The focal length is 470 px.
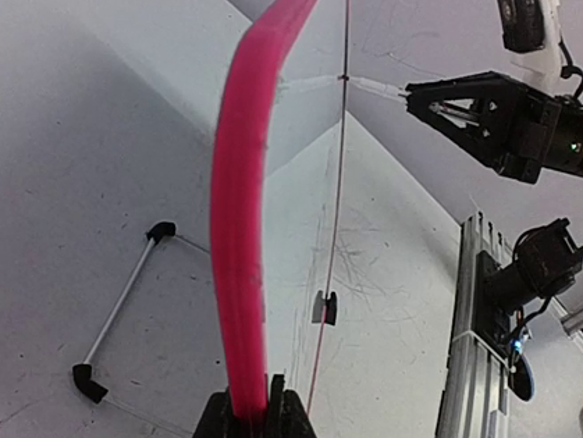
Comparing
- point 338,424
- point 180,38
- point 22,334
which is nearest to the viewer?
point 22,334

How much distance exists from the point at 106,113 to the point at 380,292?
335mm

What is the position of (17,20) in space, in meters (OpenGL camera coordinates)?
(-0.274, 0.194, -0.388)

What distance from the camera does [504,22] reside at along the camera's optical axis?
314 mm

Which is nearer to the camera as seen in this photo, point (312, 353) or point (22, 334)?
point (22, 334)

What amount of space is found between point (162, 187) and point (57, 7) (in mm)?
253

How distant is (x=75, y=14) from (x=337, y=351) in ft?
1.458

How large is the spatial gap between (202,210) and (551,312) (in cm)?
74.7

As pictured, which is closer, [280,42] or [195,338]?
[280,42]

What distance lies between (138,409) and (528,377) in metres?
0.542

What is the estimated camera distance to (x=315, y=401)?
363mm

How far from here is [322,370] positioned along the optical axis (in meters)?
0.387

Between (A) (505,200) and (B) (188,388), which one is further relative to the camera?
(A) (505,200)

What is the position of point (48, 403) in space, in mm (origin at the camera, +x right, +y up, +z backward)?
(-137, -110, -235)

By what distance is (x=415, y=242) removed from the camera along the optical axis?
62.7 cm

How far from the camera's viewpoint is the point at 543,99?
0.308 metres

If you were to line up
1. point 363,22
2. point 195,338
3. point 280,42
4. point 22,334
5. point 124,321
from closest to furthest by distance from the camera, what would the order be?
point 280,42
point 22,334
point 124,321
point 195,338
point 363,22

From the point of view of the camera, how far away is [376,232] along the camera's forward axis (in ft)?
1.896

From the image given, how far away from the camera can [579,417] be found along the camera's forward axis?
25.79 inches

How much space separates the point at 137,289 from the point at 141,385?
0.235ft

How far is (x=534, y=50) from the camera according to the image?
30.5 centimetres

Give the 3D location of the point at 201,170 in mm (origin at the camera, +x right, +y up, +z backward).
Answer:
(-85, 46, -441)

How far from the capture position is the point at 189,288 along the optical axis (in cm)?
35.3
